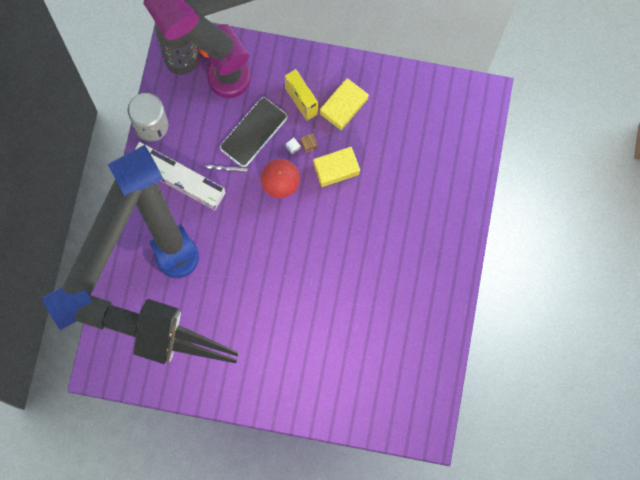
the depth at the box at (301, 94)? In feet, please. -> 8.5
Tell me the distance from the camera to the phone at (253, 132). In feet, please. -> 8.7
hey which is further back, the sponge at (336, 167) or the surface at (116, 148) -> surface at (116, 148)
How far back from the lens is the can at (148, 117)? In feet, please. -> 8.3
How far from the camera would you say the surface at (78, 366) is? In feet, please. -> 8.3
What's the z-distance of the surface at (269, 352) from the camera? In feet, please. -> 8.3
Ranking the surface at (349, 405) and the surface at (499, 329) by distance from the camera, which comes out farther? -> surface at (499, 329)
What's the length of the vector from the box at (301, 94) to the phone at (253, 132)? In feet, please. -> 0.5
